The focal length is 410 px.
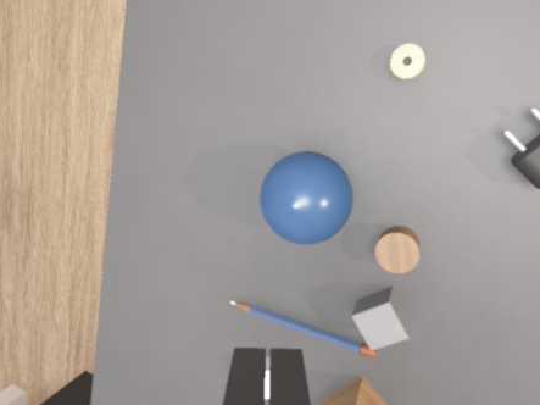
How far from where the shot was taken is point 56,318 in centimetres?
182.6

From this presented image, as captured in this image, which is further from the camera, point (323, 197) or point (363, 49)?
point (363, 49)

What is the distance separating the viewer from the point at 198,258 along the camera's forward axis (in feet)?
1.245

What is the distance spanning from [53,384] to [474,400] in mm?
2129

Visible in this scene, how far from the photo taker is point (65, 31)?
4.882 feet

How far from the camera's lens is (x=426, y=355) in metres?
0.320

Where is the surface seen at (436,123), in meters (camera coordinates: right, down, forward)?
(0.116, -0.054, 0.284)

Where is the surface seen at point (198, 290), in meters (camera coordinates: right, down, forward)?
(-0.068, 0.084, 0.387)

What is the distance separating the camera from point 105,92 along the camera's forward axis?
1.480 meters

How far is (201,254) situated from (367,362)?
173mm

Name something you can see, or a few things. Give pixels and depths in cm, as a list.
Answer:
- cube (382,318): 29.5 cm
- cylinder (397,249): 29.1 cm
- ball (306,198): 26.1 cm
- gear (402,56): 27.4 cm
- pencil (307,329): 34.5 cm

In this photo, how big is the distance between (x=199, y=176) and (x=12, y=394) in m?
2.220

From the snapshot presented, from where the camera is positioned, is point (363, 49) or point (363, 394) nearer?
point (363, 49)

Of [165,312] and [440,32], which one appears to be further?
[165,312]

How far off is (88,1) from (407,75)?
148.2cm

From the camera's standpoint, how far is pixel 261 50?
319 millimetres

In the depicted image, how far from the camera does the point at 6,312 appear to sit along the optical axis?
194.3 centimetres

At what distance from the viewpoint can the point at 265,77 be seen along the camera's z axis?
0.322 meters
